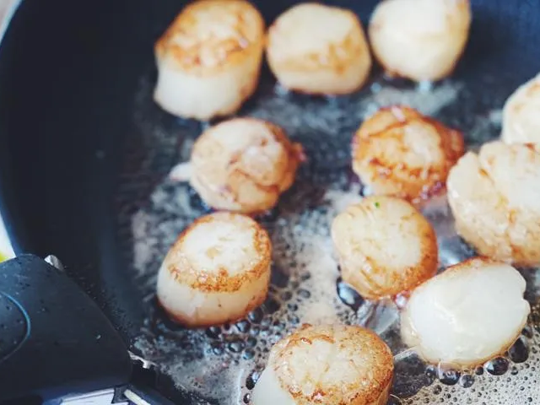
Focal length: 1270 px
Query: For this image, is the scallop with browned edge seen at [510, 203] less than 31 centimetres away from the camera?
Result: No.
